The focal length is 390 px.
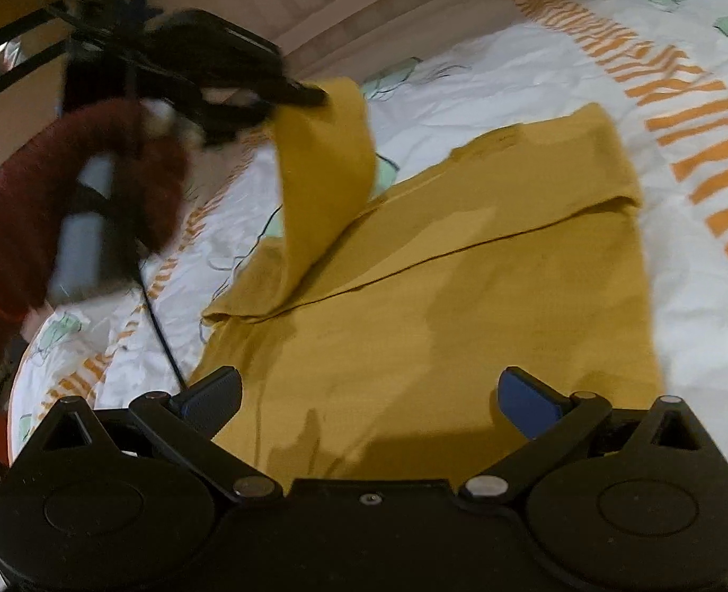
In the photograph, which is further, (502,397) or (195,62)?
(195,62)

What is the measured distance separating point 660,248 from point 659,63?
0.249 metres

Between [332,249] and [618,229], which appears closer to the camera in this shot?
[618,229]

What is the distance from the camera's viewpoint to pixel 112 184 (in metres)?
0.133

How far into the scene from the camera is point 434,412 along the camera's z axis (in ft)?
0.571

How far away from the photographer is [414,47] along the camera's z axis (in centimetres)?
76.2

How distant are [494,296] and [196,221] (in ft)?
2.360

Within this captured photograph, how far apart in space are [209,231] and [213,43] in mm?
550

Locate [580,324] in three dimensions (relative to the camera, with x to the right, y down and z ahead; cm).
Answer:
(9.8, 1.3, 16.0)

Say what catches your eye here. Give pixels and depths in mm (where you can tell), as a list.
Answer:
- bed sheet (686, 107): 197 mm
- sleeve (323, 180)
- mustard yellow knitted garment (447, 314): 212 mm

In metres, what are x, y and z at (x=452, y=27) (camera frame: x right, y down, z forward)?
(0.191, -0.586, 0.705)

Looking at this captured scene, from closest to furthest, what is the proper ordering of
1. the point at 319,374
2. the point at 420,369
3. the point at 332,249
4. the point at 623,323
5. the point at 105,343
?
the point at 623,323 → the point at 420,369 → the point at 319,374 → the point at 332,249 → the point at 105,343

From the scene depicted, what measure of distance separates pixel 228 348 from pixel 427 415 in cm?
22.7

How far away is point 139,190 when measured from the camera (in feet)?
0.473

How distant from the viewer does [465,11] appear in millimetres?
705

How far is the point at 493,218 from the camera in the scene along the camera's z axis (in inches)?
9.69

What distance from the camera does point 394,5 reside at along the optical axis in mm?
848

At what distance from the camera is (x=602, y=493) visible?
49 millimetres
